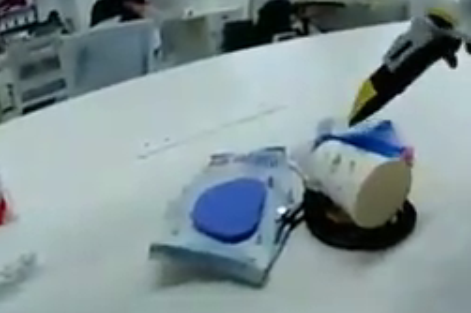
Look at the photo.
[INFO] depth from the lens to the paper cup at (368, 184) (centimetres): 32.5
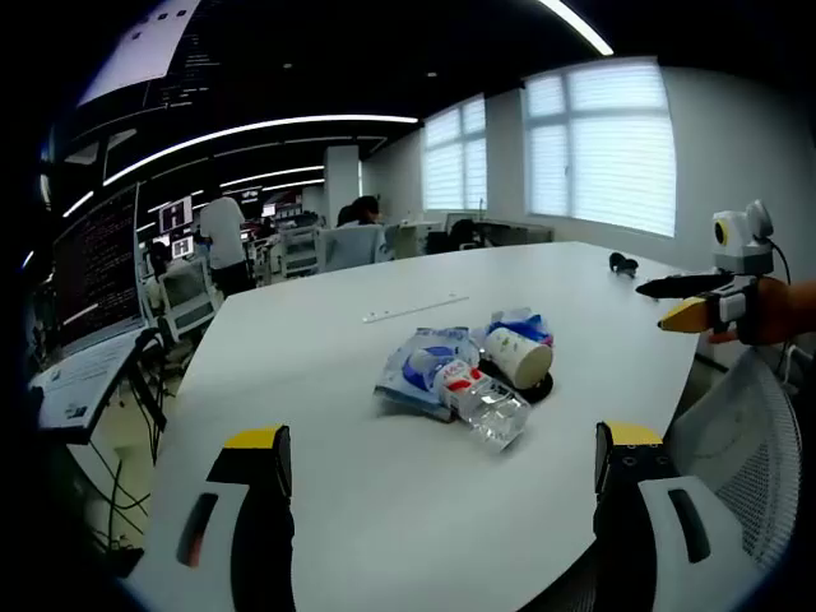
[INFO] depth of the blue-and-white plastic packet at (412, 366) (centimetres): 38.7
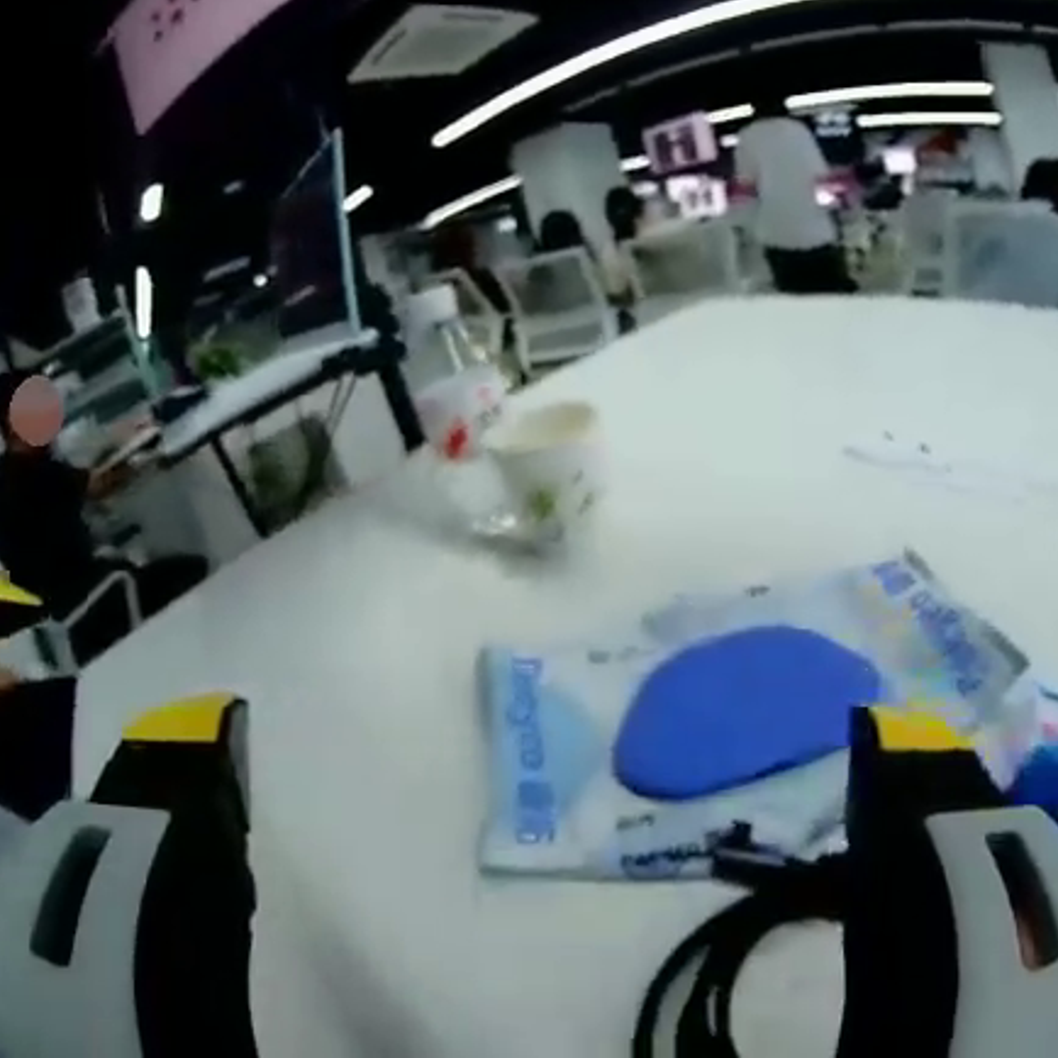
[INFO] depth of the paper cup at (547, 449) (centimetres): 28.7
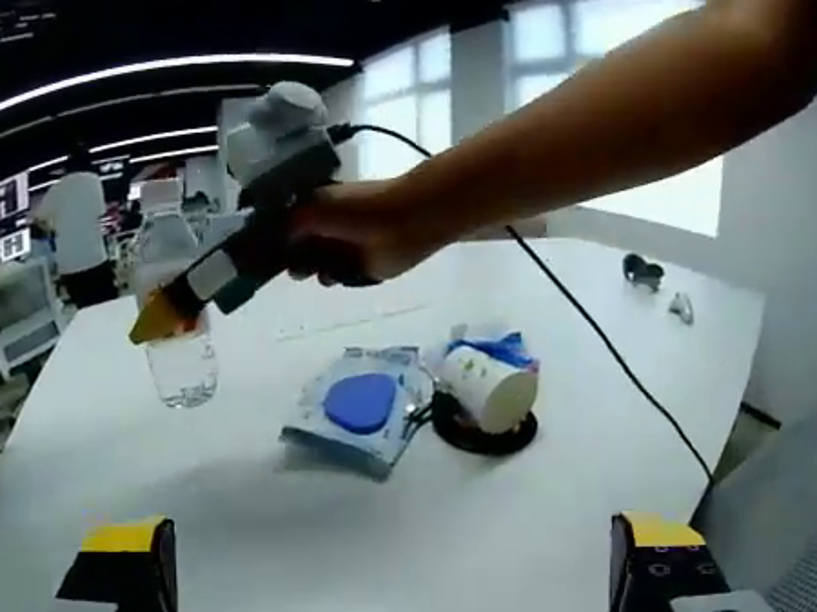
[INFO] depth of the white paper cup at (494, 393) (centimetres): 32.9
